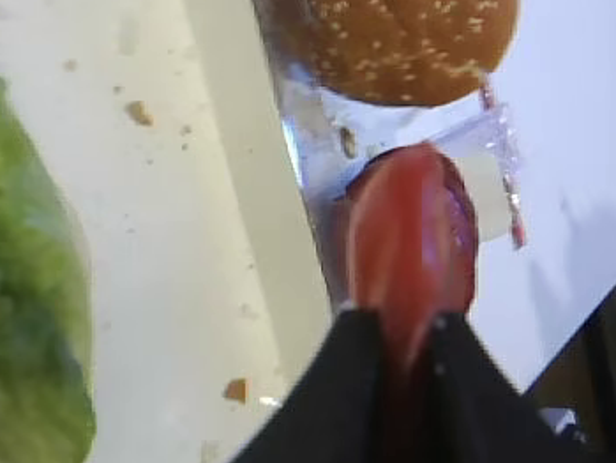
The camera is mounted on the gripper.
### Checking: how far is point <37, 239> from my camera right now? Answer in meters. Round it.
0.21

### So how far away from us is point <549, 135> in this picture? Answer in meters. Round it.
0.52

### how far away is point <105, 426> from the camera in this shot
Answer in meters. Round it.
0.28

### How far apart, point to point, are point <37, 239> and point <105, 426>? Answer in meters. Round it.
0.09

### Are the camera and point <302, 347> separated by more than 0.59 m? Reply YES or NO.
NO.

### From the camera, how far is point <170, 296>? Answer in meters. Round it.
0.30

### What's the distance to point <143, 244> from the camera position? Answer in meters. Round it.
0.29

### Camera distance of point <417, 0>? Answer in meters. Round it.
0.29

